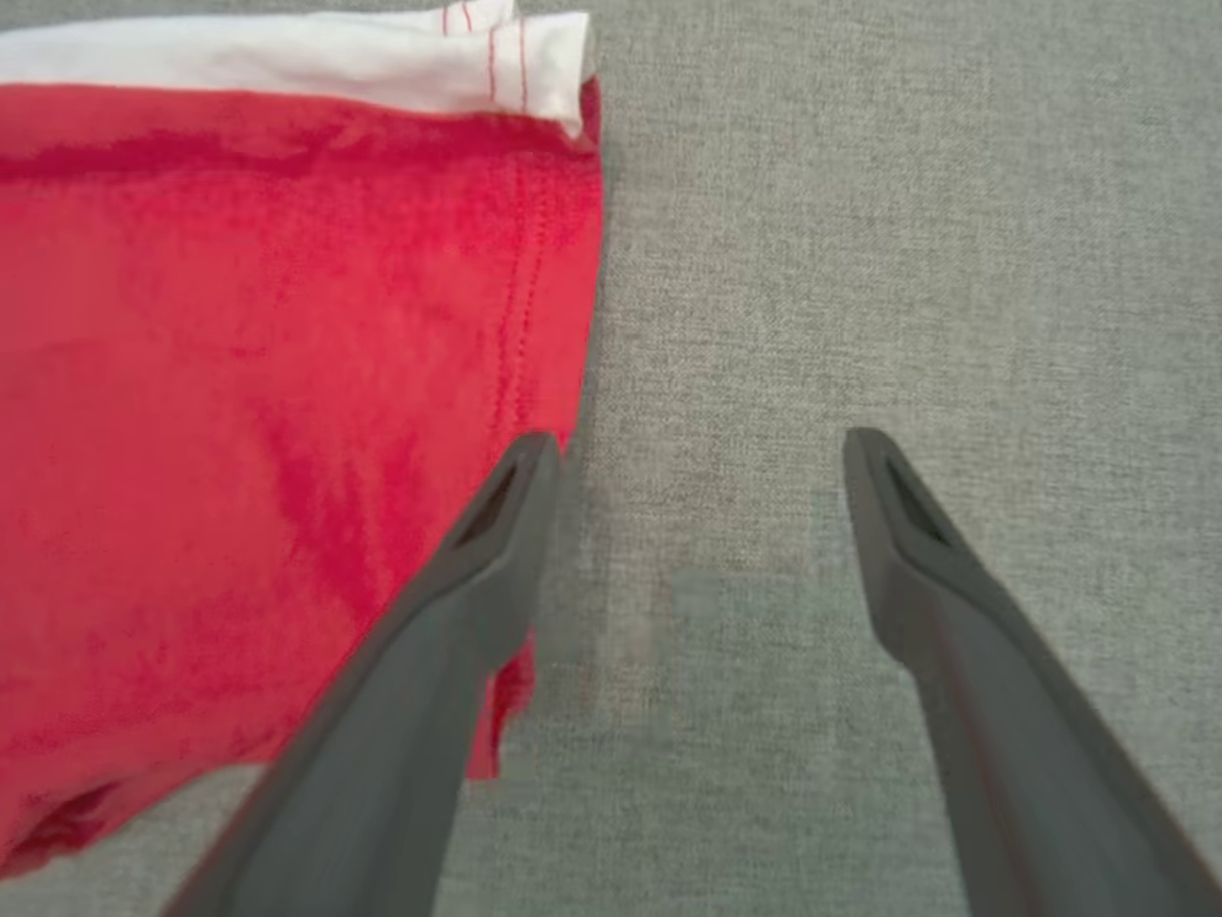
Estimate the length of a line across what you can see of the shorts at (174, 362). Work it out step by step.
Actual span ≈ 14.5 cm
Edges: (174, 18), (174, 791)
Span in the image = 791 − 18 = 773 px
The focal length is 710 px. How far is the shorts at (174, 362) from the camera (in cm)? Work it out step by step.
Distance = focal length × actual span ÷ span in the image = 710 × 14.5 ÷ 773 = 13.3 cm
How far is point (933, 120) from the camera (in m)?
0.170
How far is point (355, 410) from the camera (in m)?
0.143
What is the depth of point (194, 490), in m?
0.137
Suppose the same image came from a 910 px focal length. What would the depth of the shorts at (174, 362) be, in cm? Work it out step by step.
Distance = focal length × actual span ÷ span in the image = 910 × 14.5 ÷ 773 = 17.1 cm
